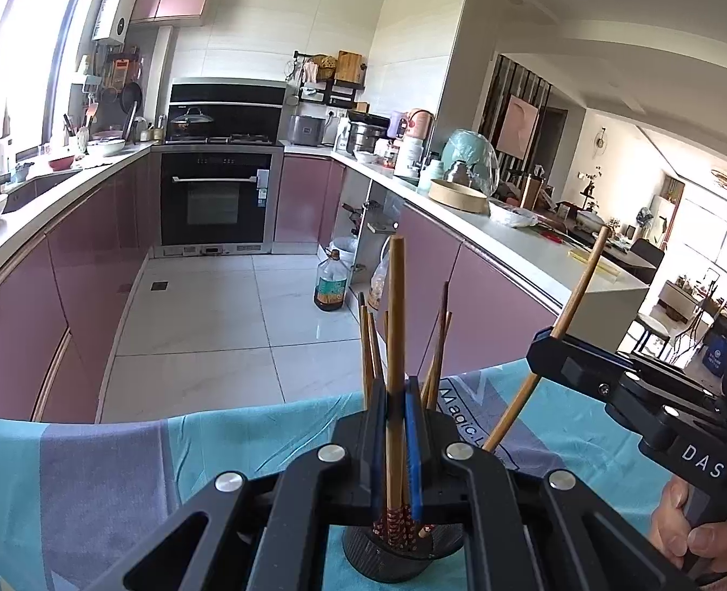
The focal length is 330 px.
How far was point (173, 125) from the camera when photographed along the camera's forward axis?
5.800 ft

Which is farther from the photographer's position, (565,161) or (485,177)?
(565,161)

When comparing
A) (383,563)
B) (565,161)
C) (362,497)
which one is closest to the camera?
(362,497)

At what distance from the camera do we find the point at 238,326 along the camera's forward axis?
1601mm

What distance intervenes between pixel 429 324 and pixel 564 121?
4041 mm

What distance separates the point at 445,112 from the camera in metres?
1.55

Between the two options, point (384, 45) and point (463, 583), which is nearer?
point (463, 583)

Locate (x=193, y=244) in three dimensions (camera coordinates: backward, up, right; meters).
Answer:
(-2.082, 0.357, -1.182)

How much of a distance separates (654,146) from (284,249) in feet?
18.66

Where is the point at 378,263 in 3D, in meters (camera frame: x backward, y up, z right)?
(-1.835, 0.179, 0.083)

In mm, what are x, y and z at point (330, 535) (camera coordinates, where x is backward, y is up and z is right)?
(-237, -210, -34)

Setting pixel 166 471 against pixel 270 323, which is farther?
pixel 270 323

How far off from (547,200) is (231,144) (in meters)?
2.42

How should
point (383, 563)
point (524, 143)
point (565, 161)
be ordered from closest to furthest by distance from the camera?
point (383, 563) < point (524, 143) < point (565, 161)

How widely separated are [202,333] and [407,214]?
1.11m

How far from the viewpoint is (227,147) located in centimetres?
183.6

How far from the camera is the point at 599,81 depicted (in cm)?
234.0

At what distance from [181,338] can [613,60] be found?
3534 millimetres

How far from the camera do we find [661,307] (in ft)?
10.62

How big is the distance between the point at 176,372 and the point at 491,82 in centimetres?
366.7

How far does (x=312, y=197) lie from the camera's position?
2240 millimetres

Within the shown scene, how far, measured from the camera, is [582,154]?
11.598 ft

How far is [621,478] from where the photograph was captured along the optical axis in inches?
11.74
